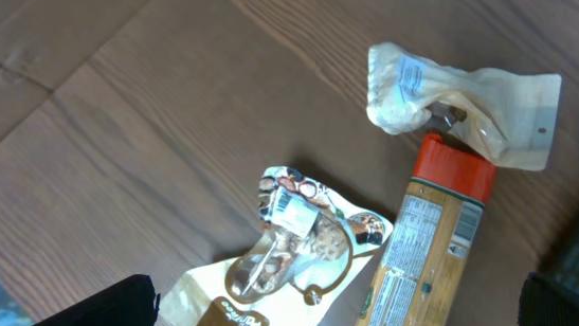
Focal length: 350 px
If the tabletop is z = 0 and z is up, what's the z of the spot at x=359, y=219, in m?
0.022 m
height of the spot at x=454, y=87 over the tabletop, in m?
0.053 m
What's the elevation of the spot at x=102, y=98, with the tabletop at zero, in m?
0.000 m
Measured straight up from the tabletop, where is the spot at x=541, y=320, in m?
0.314 m
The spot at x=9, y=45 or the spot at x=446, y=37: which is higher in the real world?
the spot at x=9, y=45
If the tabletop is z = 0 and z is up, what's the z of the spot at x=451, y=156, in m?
0.034 m
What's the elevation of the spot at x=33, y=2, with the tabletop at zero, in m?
0.093 m
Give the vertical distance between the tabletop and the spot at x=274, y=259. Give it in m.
0.030 m
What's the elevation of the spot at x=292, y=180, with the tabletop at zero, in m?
0.046 m
